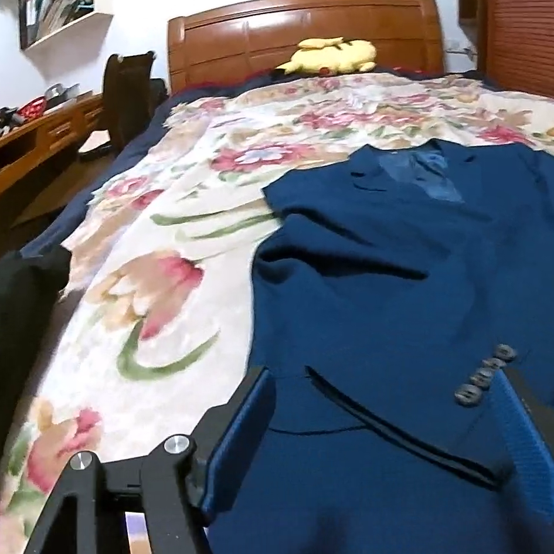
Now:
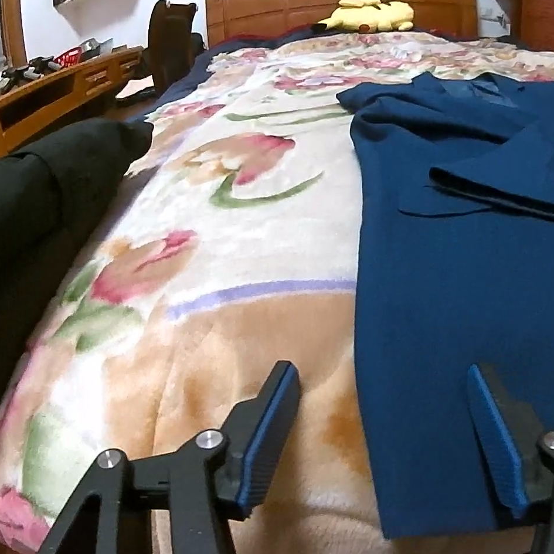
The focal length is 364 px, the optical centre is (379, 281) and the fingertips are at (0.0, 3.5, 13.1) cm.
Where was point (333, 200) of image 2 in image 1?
[219, 382]
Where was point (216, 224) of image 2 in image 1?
[116, 407]
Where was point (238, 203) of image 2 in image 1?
[139, 374]
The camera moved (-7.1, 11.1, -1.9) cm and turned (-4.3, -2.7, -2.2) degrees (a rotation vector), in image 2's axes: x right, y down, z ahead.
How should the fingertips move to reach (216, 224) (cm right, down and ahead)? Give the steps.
In image 1: (116, 407)
Lens distortion: too large to triangulate
Estimated depth: about 24.0 cm
Right of the camera: about -11.7 cm
Down from the camera: about -4.1 cm
Offset = (right, down, depth) - fingertips = (-11.7, -4.1, 24.0) - (0.0, 3.5, 13.1) = (-11.7, -7.6, 10.9) cm
Is that point where the fingertips would close? no
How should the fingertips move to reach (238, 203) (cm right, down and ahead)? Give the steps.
In image 1: (139, 374)
Lens distortion: too large to triangulate
Estimated depth: about 26.8 cm
Right of the camera: about -11.2 cm
Down from the camera: about -6.2 cm
Offset = (right, down, depth) - fingertips = (-11.2, -6.2, 26.8) - (0.0, 3.5, 13.1) = (-11.2, -9.7, 13.7) cm
Is that point where the fingertips would close? no
